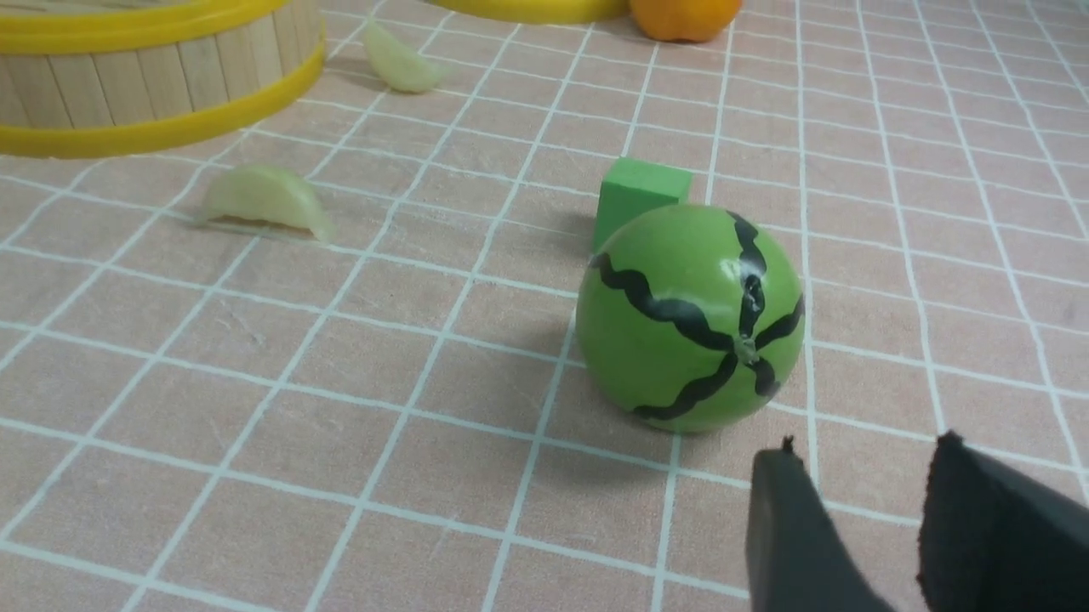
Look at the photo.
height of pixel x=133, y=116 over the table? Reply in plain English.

Measured up from the table, pixel x=133, y=116 is at 0.7 inches.

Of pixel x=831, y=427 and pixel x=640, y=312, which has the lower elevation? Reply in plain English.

The one that's lower is pixel x=831, y=427.

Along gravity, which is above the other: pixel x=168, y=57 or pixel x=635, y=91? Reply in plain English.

Of pixel x=168, y=57 and pixel x=635, y=91, pixel x=168, y=57 is higher.

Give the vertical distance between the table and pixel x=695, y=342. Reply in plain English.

Relative to the table, the height of pixel x=695, y=342 is 2.3 inches.

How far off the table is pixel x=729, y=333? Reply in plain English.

Measured up from the table, pixel x=729, y=333 is at 2.4 inches.

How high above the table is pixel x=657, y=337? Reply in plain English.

Pixel x=657, y=337 is 2.2 inches above the table.

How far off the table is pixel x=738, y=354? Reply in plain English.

Relative to the table, the height of pixel x=738, y=354 is 2.2 inches.

